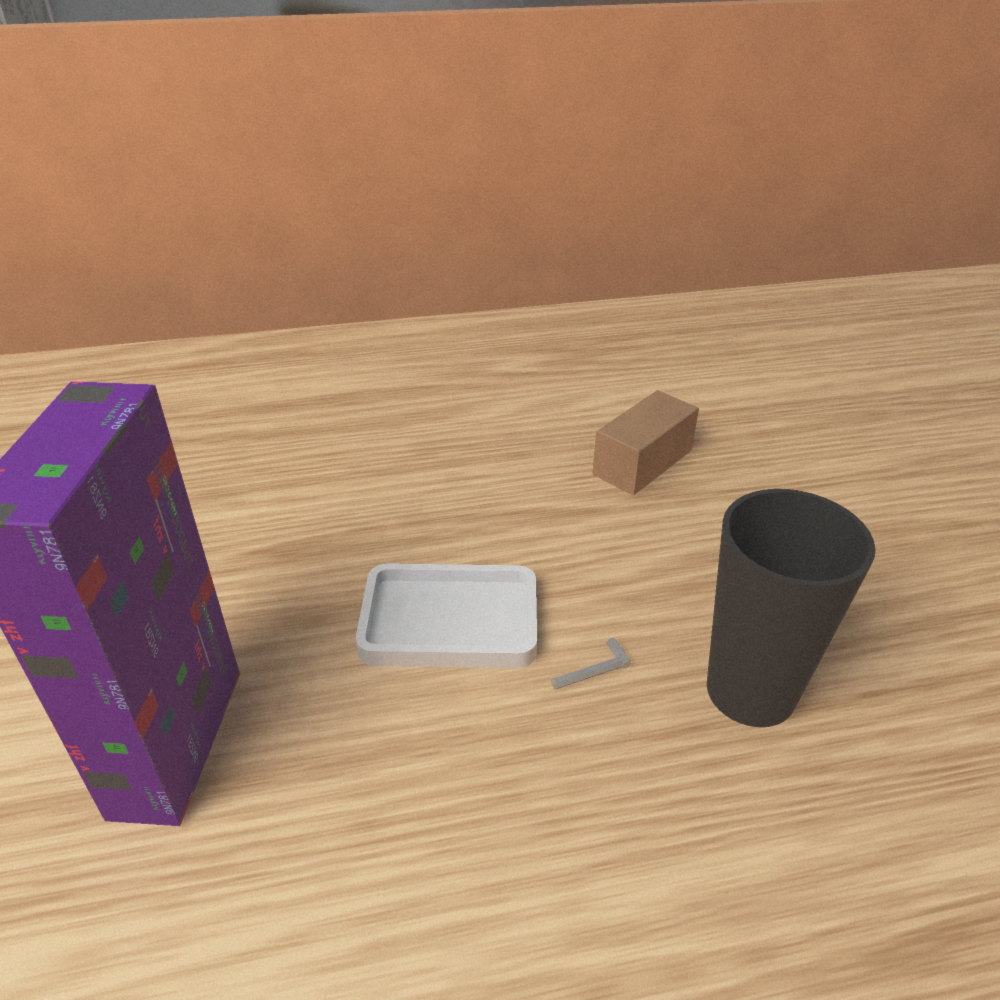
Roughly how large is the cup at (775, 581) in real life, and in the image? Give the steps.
Physical size ≈ 12.3 cm
Opposite edges: (712, 700), (821, 496)
Size in pixels = sqrt((821 - 712)^2 + (700 - 496)^2) = 231 px
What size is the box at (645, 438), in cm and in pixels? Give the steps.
Physical size ≈ 8.6 cm
Opposite edges: (598, 476), (690, 404)
Size in pixels = sqrt((690 - 598)^2 + (476 - 404)^2) = 117 px
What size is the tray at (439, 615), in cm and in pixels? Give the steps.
Physical size ≈ 10.2 cm
Opposite edges: (360, 614), (536, 617)
Size in pixels = sqrt((536 - 360)^2 + (617 - 614)^2) = 176 px
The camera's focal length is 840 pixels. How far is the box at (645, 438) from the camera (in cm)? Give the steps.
Distance from the camera = focal length * physical size / size in pixels = 840 * 8.6 / 117 = 61.7 cm
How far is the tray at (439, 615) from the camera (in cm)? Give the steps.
Distance from the camera = focal length * physical size / size in pixels = 840 * 10.2 / 176 = 48.7 cm
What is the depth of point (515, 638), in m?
0.484
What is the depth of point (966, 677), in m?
0.466
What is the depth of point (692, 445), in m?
0.631
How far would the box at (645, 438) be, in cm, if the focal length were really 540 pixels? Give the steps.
Distance from the camera = focal length * physical size / size in pixels = 540 * 8.6 / 117 = 39.7 cm
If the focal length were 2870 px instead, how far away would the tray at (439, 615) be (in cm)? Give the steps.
Distance from the camera = focal length * physical size / size in pixels = 2870 * 10.2 / 176 = 166.3 cm
